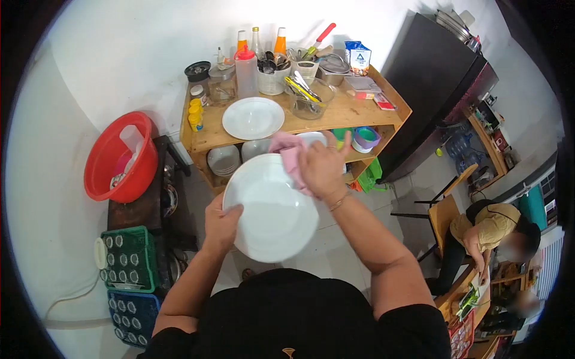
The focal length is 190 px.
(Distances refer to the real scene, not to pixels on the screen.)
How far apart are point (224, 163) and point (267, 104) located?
0.391m

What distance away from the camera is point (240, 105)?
625mm

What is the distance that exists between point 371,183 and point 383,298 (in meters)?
1.432

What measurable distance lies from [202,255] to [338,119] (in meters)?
0.699

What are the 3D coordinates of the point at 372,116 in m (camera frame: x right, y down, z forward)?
(0.387, -0.311, 0.754)

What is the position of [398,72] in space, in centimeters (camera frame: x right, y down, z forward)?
(73.7, -74.7, 90.7)

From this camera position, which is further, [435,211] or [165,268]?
[435,211]

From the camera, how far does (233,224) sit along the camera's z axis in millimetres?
308

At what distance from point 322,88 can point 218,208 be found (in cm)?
69.2

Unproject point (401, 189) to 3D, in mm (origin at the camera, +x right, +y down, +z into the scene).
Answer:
(1096, 53, 1551)

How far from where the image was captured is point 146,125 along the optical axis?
2.281ft

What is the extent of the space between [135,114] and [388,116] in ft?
4.499

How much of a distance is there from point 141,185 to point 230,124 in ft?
1.828

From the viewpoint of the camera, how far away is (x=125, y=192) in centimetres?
60.9

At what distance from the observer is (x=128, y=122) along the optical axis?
2.427ft

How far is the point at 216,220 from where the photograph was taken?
29.3 centimetres

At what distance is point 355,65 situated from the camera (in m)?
0.780

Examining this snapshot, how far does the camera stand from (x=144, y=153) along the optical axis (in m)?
0.660

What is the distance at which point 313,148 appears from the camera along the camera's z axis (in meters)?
0.373
